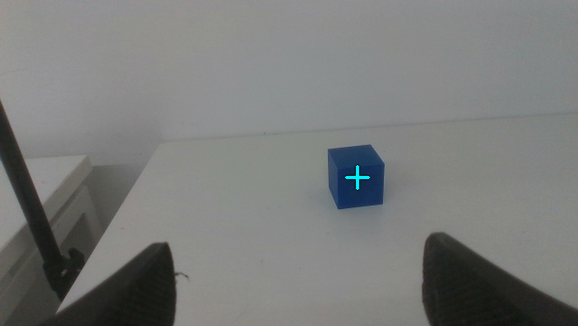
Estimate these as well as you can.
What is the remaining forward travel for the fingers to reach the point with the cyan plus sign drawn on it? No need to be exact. 11 in
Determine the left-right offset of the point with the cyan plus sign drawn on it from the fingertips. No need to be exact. 3 in right
